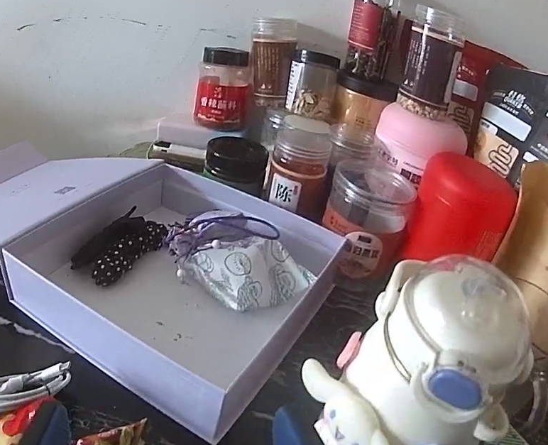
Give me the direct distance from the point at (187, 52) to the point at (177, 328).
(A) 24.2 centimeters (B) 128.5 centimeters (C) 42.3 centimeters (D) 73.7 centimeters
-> C
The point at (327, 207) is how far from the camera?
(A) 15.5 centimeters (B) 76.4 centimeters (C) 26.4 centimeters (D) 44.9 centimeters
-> D
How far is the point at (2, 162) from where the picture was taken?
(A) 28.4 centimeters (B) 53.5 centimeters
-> B
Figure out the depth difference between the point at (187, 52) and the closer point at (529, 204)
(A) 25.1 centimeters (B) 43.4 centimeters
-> A
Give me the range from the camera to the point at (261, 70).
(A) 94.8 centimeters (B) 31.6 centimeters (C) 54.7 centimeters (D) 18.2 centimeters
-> C
